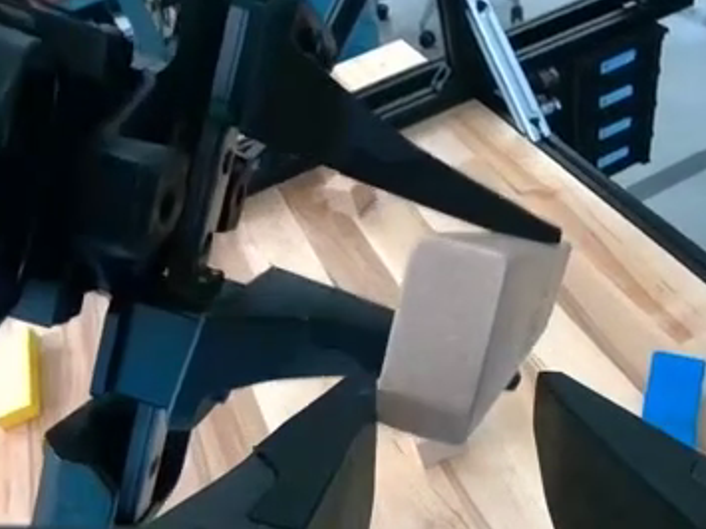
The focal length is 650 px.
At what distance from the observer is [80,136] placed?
0.129 metres

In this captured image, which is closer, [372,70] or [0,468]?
[0,468]

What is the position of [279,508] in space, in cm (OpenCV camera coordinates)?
(-0.7, 2.4, 6.2)

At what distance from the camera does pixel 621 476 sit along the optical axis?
0.071 m

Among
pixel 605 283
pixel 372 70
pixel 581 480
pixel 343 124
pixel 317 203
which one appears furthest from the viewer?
pixel 372 70

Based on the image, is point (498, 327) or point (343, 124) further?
point (343, 124)

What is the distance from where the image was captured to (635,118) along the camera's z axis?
74.5 cm

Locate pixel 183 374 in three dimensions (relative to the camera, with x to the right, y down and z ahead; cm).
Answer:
(-3.6, 2.4, 14.2)

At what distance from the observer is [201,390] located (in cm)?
14.4

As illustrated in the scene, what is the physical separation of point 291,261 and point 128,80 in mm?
419

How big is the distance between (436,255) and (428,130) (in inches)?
22.19

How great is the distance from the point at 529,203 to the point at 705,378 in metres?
0.221

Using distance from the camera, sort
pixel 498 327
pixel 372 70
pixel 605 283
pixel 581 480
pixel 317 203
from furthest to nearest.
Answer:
pixel 372 70, pixel 317 203, pixel 605 283, pixel 498 327, pixel 581 480

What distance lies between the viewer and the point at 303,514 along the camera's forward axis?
0.060m

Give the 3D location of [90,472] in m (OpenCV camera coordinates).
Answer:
(-0.058, 0.046, 0.146)

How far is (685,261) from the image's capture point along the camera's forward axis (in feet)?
1.466

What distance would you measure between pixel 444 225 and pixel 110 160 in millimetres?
431

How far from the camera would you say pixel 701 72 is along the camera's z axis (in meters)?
2.052

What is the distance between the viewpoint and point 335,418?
0.277ft

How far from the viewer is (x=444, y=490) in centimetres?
37.1

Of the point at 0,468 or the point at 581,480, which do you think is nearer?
the point at 581,480

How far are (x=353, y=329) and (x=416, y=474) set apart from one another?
261 millimetres

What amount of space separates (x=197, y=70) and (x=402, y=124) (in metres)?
0.530
